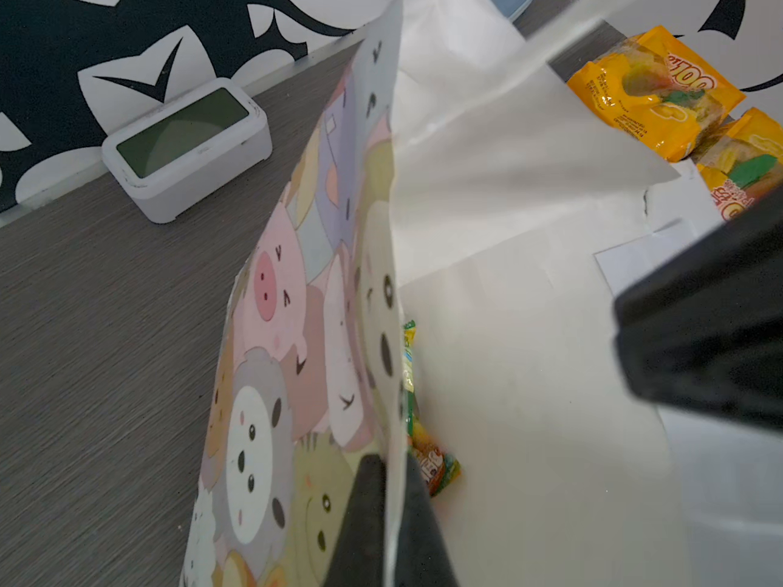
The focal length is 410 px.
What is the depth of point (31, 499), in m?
0.283
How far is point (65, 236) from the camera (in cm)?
36.3
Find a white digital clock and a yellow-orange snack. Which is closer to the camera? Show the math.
White digital clock: at (198, 140), depth ≈ 36.3 cm
Yellow-orange snack: at (652, 87), depth ≈ 44.4 cm
Depths: 36.3 < 44.4
Closer to the camera: white digital clock
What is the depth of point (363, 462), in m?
0.090
